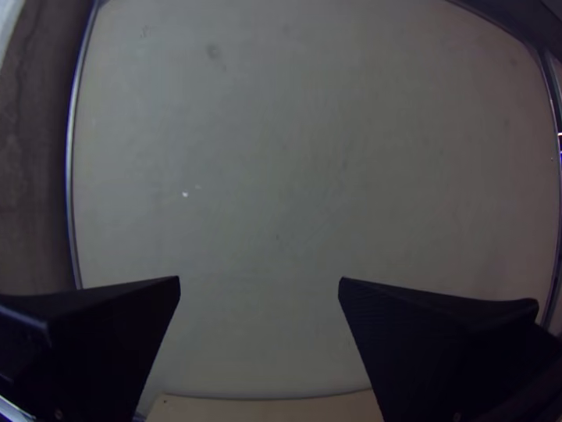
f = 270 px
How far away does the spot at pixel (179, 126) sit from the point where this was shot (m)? 0.49 meters
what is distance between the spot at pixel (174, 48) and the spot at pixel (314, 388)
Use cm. 84 centimeters
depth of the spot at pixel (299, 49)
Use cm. 50 centimeters
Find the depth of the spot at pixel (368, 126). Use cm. 52 centimeters
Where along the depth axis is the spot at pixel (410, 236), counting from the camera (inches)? 21 inches
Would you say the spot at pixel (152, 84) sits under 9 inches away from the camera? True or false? False
